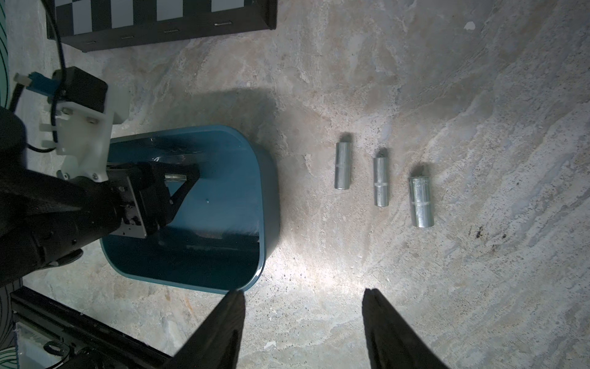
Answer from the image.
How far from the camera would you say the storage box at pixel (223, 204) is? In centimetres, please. About 28 cm
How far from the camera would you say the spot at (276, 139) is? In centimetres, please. About 25 cm
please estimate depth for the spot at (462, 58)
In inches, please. About 8 in
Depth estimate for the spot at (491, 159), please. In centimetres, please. About 19 cm
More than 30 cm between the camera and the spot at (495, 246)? No
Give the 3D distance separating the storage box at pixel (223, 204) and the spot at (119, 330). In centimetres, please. About 33 cm
